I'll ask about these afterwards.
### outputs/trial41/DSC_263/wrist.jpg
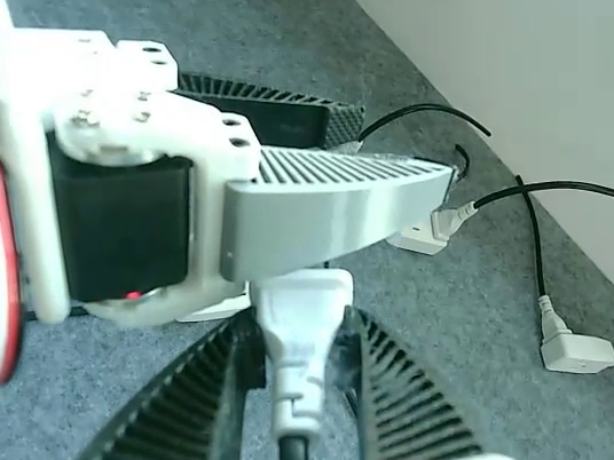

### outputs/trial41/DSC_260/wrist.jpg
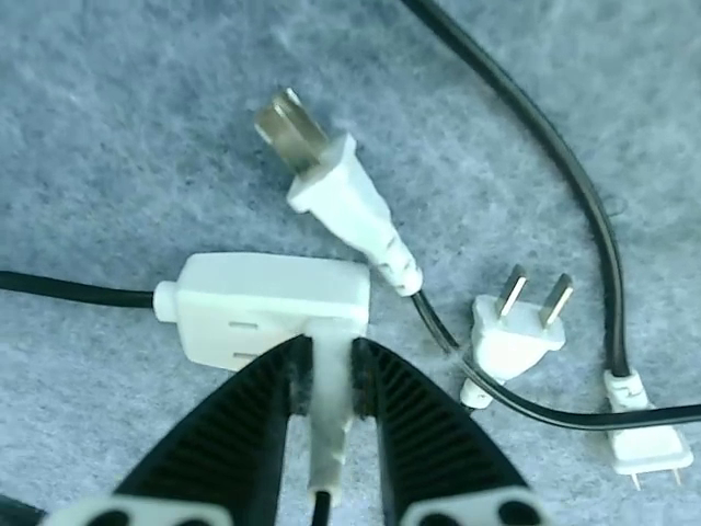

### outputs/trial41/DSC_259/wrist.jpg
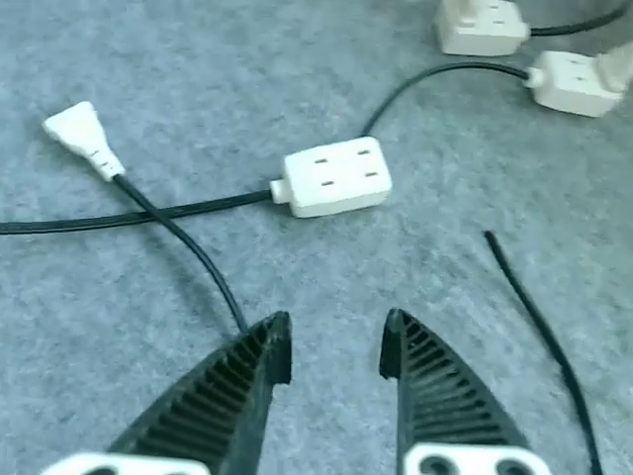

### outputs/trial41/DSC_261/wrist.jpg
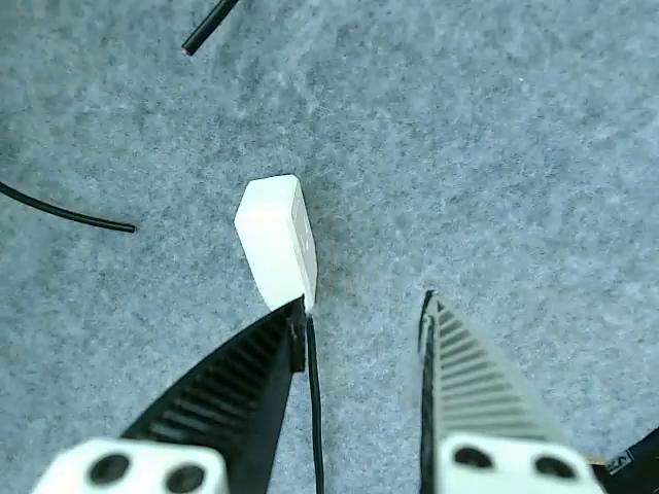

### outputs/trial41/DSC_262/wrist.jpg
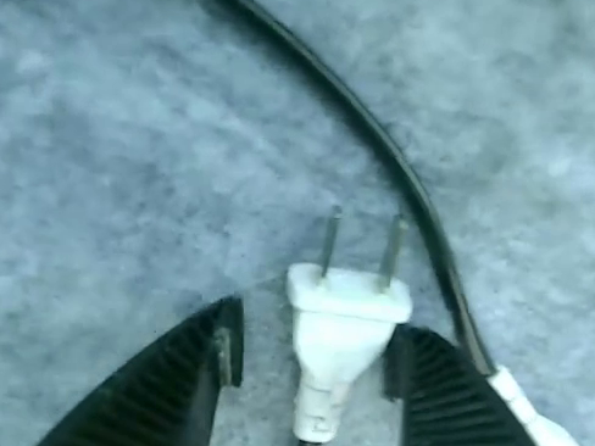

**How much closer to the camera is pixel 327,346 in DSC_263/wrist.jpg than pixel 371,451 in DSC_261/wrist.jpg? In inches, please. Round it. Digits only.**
5

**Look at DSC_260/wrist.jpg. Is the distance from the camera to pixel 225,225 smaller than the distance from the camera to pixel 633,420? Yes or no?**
Yes

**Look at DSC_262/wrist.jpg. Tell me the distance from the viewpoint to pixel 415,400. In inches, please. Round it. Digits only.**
4

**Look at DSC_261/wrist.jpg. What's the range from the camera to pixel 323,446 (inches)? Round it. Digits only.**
10

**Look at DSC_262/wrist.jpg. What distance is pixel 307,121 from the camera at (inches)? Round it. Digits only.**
5

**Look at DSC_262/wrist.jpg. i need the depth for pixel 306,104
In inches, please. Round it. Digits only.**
5

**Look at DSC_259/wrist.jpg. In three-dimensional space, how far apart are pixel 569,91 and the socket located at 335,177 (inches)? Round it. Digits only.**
6

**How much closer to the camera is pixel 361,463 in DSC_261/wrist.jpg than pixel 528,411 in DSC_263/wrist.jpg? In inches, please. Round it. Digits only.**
5

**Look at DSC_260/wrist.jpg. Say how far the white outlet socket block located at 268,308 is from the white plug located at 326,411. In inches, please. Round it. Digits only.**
1

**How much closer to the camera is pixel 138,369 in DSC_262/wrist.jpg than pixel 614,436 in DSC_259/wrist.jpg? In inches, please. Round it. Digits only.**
4

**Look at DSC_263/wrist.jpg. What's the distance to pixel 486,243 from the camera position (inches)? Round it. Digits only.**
17

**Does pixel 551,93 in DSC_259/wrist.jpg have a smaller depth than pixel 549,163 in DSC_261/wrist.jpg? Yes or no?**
No

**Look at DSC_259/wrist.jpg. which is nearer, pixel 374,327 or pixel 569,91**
pixel 374,327

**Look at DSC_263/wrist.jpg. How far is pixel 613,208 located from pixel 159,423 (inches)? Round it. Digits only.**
18

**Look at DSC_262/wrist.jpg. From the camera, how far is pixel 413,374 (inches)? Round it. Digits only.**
4

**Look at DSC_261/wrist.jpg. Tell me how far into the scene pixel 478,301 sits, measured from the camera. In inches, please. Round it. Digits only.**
8

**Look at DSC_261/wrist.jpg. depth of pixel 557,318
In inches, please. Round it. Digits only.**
8

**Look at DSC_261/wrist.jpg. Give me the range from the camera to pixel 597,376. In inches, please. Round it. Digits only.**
9

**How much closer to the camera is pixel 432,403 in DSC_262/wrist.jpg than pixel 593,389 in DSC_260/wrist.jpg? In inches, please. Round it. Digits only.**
2

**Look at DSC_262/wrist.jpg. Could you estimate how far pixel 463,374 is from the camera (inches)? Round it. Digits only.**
4

